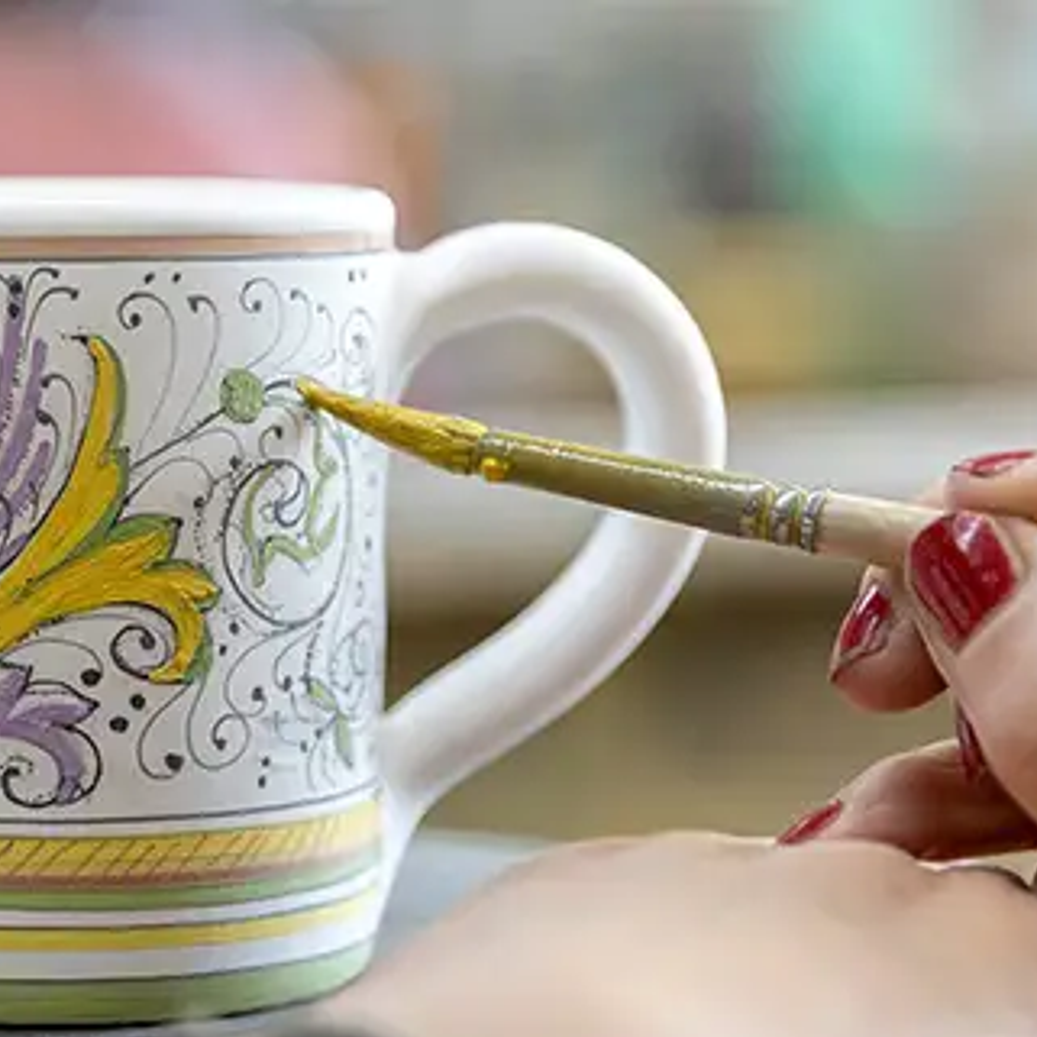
> quick check: the mug handle at column 618, row 541 or the spot at pixel column 870, row 893 closer to cam?
That's the spot at pixel column 870, row 893.
> Find the distance between the mug rim and the camera.
Depth: 548 mm.
> Give an estimate of the distance between the mug rim at column 37, row 214 and the ceramic mug at column 104, row 586.
Close to 42 mm.
> How far off is the ceramic mug at column 104, row 586 from whoever took this picture?
It's roughly 553 mm from the lens.
> How far away does the spot at pixel column 260, row 418 sit from the point where this was shot?
557 mm from the camera.
> How far off is the spot at pixel column 237, row 428 from whoever took this picture?
Looks like 556 mm.
> In this picture, how far from the camera is the spot at pixel column 20, row 880?
It's 560 mm away.
